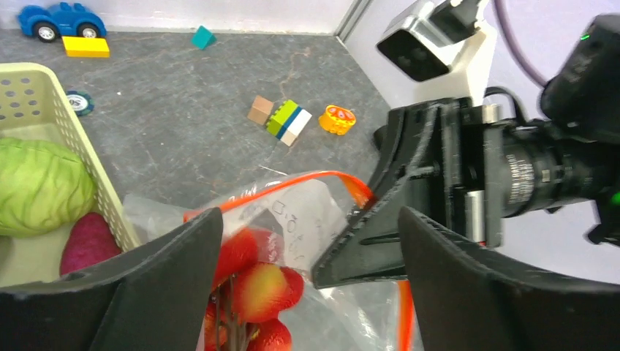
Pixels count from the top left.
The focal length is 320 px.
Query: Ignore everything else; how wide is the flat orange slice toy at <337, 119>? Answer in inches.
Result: I'd put it at 2.4 inches.
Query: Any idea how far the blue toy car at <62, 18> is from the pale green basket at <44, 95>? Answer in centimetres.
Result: 16.9 centimetres or so.
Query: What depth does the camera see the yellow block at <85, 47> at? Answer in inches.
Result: It's roughly 17.1 inches from the lens.
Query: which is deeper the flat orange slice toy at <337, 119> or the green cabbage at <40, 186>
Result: Probably the flat orange slice toy.
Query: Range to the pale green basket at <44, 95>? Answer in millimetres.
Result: Looks like 334 millimetres.
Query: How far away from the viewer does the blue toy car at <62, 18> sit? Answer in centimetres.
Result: Close to 42.8 centimetres.
